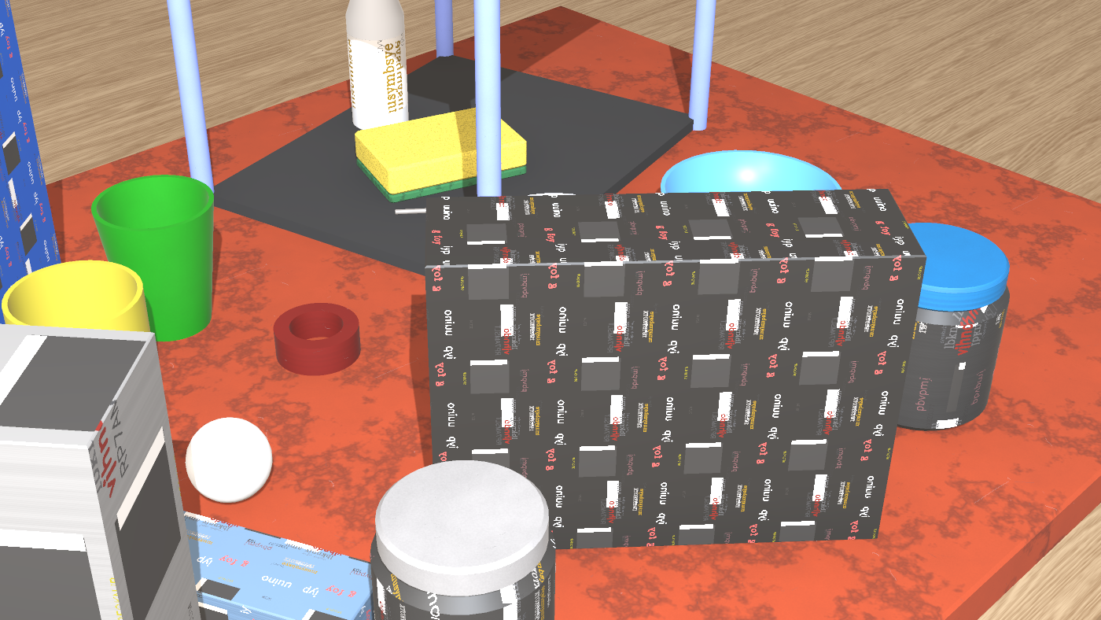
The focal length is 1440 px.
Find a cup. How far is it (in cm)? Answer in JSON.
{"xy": [163, 250], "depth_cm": 83.2}
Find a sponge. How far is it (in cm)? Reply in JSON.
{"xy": [431, 155], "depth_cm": 101.1}
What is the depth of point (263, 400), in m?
0.824
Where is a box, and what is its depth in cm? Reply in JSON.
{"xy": [676, 357], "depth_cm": 66.1}
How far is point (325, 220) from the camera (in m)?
0.986
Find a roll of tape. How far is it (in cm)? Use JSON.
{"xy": [317, 351], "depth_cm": 83.6}
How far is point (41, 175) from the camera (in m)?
0.873
